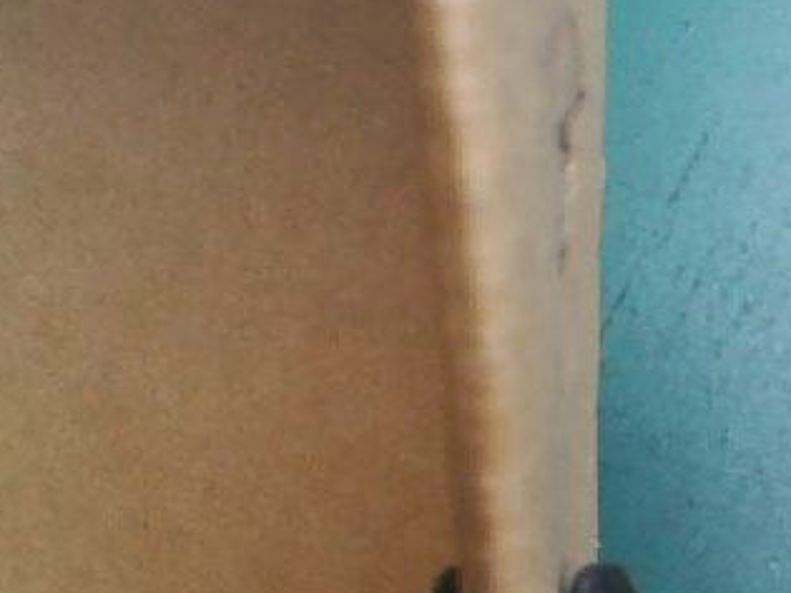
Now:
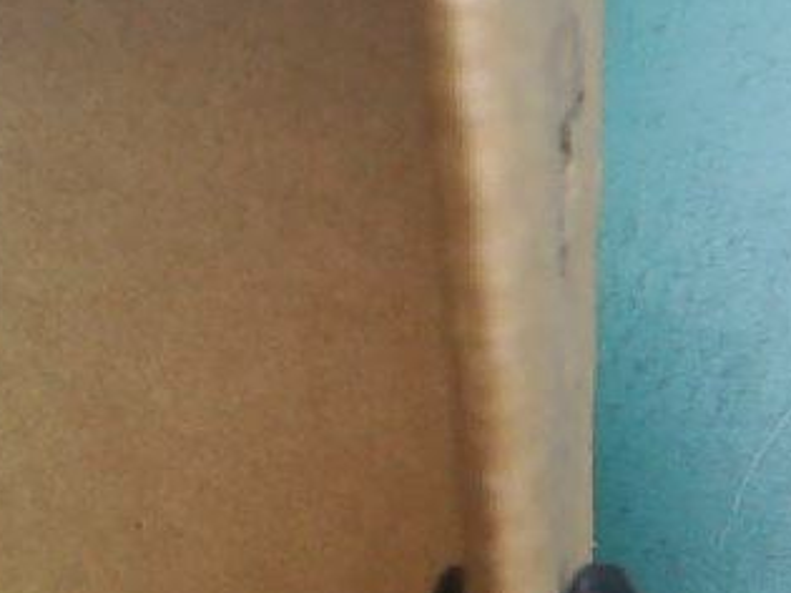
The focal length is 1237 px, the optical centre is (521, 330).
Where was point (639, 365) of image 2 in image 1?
[743, 306]
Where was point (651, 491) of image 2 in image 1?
[748, 423]
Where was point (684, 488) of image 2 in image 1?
[780, 423]
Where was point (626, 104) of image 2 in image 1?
[747, 59]
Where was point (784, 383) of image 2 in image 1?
out of view
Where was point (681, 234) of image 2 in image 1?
out of view
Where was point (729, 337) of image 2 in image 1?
out of view
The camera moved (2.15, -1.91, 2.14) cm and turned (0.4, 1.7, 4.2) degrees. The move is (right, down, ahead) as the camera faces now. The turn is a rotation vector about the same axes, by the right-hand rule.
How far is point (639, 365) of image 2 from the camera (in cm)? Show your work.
Same point in image 1: (743, 306)
Lens distortion: small
Corrected for the turn = (743, 306) rotated by (-0.4, -1.7, -4.2) degrees = (703, 300)
Disparity in y = 300 - 365 = -65 px
Pixels from centre = 300 - 330 = -30 px
Depth = (focal length * move down - pixels from centre * move ahead) / disparity = (1237 * (-1.91) - (-30) * 2.14) / (-65) = (-2362.67 - (-64.2)) / (-65) = -2298.47 / (-65) = 35.4 cm
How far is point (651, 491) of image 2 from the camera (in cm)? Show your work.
Same point in image 1: (748, 423)
Lens distortion: small
Corrected for the turn = (748, 423) rotated by (-0.4, -1.7, -4.2) degrees = (717, 416)
Disparity in y = 416 - 491 = -75 px
Pixels from centre = 416 - 330 = 86 px
Depth = (focal length * move down - pixels from centre * move ahead) / disparity = (1237 * (-1.91) - 86 * 2.14) / (-75) = (-2362.67 - 184.04) / (-75) = -2546.71 / (-75) = 34.0 cm
